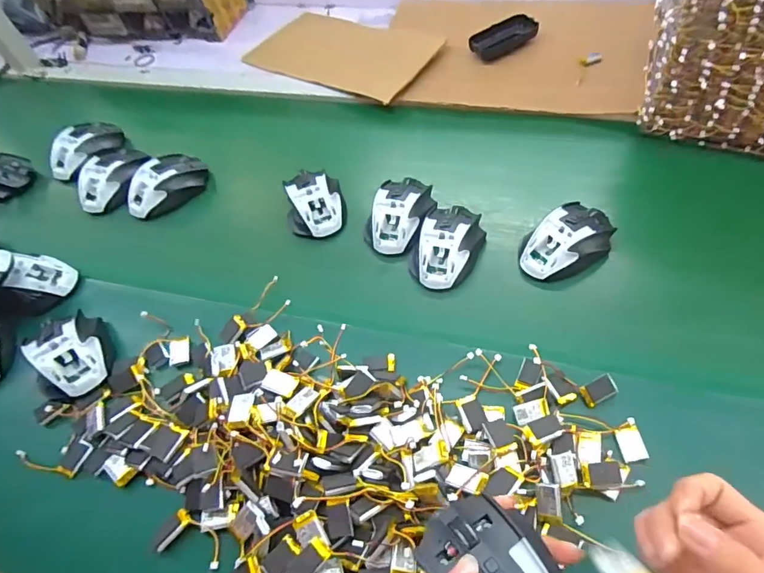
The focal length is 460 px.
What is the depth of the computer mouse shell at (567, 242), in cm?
51.5
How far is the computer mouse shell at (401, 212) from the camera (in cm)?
56.2
